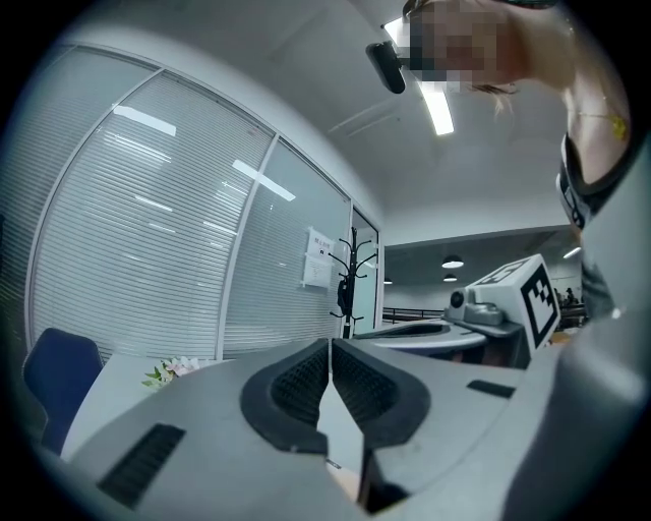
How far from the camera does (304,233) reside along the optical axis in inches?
47.10

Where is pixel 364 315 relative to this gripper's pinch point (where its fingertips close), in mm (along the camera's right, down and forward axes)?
(478, 680, 1794)

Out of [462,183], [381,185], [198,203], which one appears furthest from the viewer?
[381,185]

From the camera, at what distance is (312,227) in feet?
4.156

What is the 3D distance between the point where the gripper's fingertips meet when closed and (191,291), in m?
0.835

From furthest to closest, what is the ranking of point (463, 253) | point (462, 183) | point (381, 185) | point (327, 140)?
point (463, 253)
point (381, 185)
point (462, 183)
point (327, 140)

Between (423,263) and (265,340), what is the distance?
5266mm

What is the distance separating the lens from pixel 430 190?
2117 mm

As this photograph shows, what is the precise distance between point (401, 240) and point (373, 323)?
1.336 metres

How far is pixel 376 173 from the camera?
8.452ft

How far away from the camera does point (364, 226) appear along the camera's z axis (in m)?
2.139

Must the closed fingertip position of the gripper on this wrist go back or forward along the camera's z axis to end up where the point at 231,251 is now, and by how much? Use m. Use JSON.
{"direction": "forward", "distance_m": 0.655}

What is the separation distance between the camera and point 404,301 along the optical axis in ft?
17.767

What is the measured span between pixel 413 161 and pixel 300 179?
2278mm

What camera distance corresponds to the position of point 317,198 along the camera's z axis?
1351mm

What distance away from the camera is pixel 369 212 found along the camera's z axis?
7.069ft

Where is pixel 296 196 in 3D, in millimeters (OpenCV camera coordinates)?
(-249, -508, 1159)

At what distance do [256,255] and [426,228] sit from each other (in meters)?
2.291

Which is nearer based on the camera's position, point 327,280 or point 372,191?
point 327,280

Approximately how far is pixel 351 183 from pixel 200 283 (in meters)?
1.886

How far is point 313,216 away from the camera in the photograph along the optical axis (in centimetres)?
129.1

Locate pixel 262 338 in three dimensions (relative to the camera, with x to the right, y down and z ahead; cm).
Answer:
(-40.1, 48.7, 84.7)

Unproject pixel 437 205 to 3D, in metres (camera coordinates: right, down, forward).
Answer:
(1.711, -0.857, 1.992)

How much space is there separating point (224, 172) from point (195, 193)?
0.225 meters

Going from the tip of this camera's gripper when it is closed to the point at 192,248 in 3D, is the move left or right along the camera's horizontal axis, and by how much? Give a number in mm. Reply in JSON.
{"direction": "left", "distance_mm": 679}

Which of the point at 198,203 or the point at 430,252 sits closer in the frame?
the point at 198,203

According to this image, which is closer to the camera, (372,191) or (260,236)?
(260,236)
